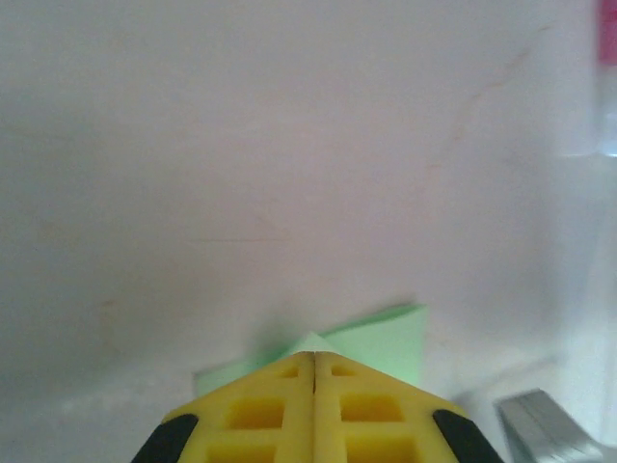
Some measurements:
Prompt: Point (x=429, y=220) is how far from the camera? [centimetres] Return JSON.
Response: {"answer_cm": 16.0}

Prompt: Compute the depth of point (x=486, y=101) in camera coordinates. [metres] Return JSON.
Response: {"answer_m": 0.168}

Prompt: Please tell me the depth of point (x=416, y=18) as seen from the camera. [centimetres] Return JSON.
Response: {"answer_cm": 13.5}

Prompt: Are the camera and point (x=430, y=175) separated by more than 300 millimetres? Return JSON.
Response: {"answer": false}

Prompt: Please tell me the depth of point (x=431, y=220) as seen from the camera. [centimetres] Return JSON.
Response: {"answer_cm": 16.0}

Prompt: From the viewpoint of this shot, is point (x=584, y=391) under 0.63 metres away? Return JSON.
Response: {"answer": true}

